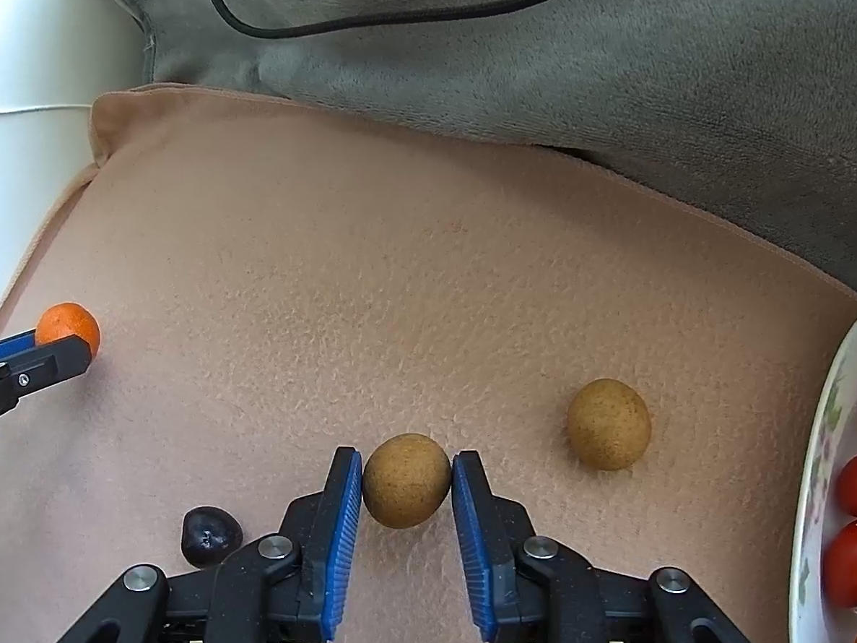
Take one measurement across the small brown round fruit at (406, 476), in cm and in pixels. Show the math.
Actual size ≈ 2.6 cm
Opposite edges: (406, 433), (406, 528)
Size in pixels = 528 - 433 = 95 px
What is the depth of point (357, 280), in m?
0.179
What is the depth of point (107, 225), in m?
0.243
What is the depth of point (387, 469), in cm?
11.1
